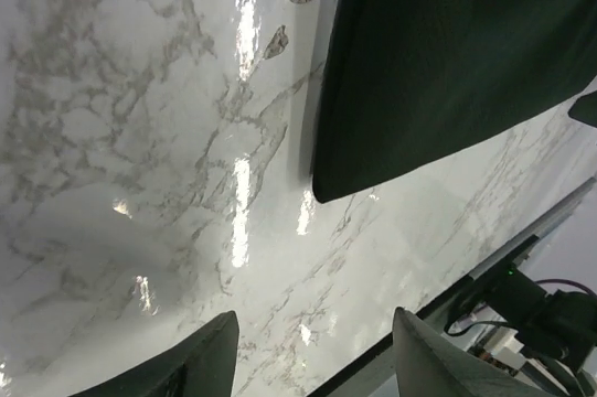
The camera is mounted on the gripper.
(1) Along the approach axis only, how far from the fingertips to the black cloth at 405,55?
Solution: The black cloth at 405,55 lies ahead of the gripper tips, along the gripper axis, by 40 mm.
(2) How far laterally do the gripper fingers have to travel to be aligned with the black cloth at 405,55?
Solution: The TCP must translate sideways to align with the black cloth at 405,55, by 26 mm right.
